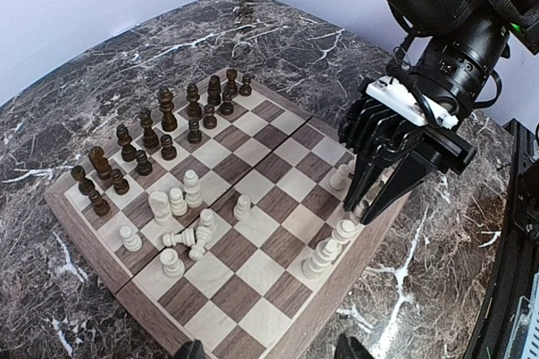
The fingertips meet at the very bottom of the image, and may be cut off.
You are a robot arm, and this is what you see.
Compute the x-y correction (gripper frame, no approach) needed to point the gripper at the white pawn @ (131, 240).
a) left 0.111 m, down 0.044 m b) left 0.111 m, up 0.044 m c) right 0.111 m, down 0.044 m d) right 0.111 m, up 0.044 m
a

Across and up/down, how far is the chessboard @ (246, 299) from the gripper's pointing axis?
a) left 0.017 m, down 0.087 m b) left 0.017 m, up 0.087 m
a

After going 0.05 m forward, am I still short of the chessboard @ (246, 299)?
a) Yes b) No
a

